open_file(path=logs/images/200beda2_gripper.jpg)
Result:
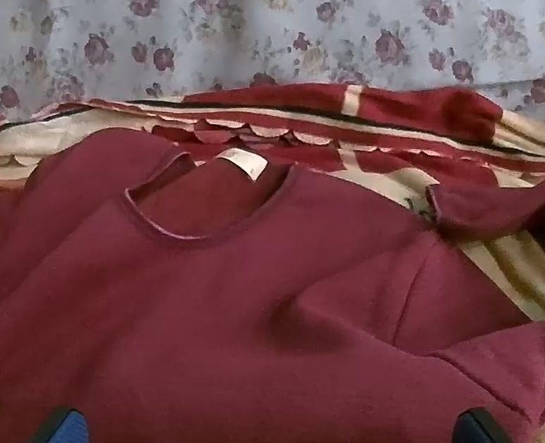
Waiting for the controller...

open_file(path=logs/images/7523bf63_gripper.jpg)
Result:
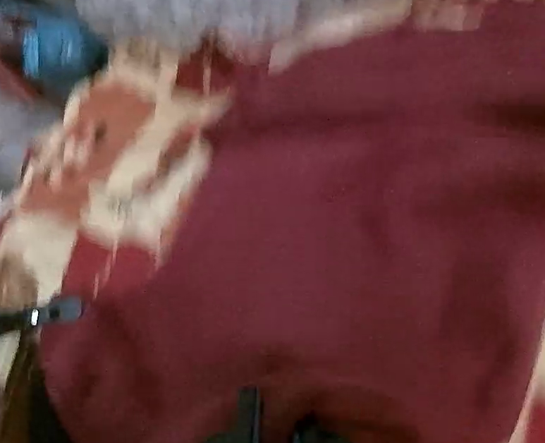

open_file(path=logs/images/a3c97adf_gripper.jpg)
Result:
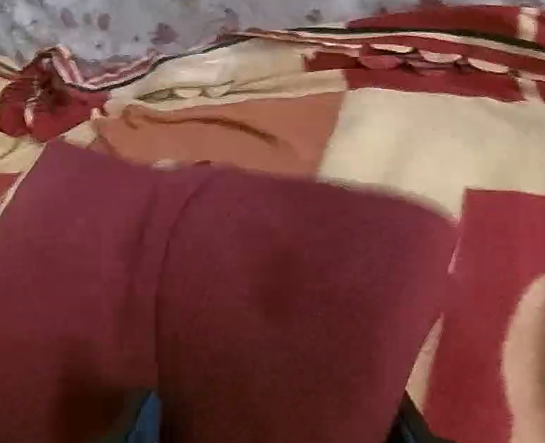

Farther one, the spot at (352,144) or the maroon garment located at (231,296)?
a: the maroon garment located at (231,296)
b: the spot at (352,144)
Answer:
b
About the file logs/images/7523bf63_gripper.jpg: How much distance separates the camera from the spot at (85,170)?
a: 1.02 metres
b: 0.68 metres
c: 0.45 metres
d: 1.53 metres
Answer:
b
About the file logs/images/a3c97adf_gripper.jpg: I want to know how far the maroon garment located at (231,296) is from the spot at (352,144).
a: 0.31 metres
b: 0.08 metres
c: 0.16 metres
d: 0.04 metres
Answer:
c
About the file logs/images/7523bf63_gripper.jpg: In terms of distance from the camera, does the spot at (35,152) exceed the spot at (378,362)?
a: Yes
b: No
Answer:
a
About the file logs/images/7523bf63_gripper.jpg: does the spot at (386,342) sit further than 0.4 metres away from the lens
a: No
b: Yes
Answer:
a
